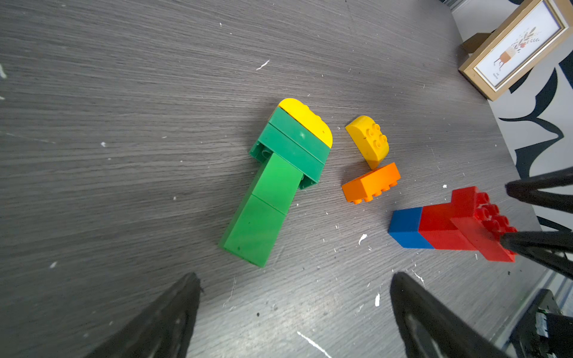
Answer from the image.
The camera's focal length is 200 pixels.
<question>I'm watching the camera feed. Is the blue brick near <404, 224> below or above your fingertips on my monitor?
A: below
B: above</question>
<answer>B</answer>
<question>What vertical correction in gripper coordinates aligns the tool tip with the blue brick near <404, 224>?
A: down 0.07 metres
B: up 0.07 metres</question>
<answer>A</answer>
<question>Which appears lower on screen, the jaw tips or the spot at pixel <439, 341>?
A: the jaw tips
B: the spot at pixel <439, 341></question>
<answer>B</answer>
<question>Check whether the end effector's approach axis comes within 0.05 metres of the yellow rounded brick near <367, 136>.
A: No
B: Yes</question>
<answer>A</answer>
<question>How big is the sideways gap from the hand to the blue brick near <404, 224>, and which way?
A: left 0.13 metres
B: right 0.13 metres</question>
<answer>B</answer>
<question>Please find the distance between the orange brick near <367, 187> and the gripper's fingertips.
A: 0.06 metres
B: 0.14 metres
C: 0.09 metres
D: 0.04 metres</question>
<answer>B</answer>
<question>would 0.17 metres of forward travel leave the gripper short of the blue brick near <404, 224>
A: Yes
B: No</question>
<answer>B</answer>
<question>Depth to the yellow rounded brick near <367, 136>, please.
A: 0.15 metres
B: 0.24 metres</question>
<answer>B</answer>
